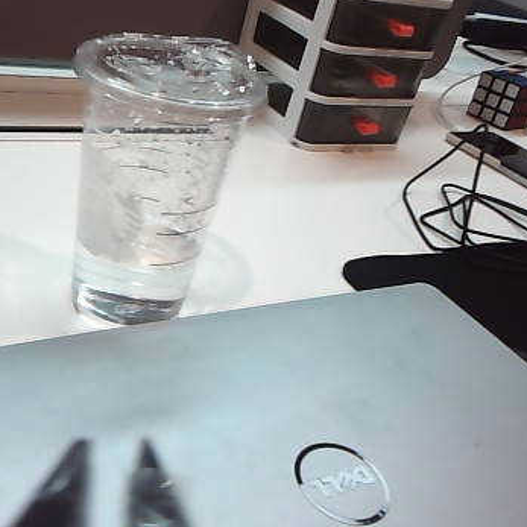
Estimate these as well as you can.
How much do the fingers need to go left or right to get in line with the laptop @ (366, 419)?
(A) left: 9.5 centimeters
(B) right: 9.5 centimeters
B
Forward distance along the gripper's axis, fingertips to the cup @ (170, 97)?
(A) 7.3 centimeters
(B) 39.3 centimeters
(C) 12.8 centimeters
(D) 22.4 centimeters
D
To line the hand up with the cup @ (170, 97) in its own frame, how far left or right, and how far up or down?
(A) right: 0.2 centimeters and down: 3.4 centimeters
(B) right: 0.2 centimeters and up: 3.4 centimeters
A
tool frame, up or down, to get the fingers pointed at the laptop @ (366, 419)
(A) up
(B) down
B
